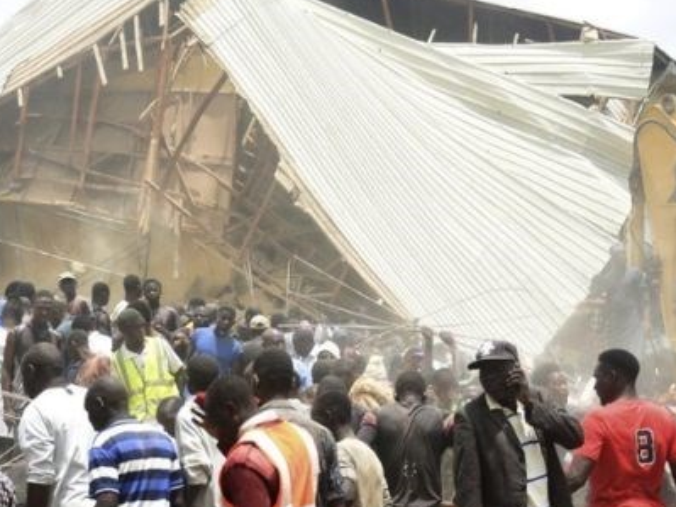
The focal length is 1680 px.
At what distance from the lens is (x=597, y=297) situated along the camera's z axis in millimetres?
17742

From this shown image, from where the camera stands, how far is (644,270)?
1673 cm

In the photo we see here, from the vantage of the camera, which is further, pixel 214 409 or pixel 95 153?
pixel 95 153

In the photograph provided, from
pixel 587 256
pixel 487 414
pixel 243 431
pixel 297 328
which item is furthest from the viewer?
pixel 587 256

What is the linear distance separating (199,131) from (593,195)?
523 centimetres

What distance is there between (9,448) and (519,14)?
18.2m

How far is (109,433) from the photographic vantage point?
23.4 feet

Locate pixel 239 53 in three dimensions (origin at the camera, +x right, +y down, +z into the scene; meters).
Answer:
(-1.21, -2.46, 20.63)

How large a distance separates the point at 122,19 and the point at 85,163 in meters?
2.12

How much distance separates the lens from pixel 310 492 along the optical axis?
6.62 m

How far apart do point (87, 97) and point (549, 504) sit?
14.6m

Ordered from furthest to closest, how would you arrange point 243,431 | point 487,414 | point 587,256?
point 587,256 → point 487,414 → point 243,431

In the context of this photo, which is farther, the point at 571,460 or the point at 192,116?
the point at 192,116

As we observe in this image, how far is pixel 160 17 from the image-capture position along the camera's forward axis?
67.5 feet

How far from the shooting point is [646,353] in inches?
653

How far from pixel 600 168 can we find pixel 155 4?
6.60 metres

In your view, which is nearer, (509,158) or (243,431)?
(243,431)

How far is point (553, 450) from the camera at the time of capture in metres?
7.92

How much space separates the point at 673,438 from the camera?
8.18m

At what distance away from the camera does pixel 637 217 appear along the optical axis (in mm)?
16651

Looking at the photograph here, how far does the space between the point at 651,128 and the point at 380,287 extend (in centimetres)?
355

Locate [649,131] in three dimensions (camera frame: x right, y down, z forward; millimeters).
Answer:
(2983, -1171, 16364)

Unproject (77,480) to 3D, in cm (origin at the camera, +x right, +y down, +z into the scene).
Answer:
(-124, 108, 798)
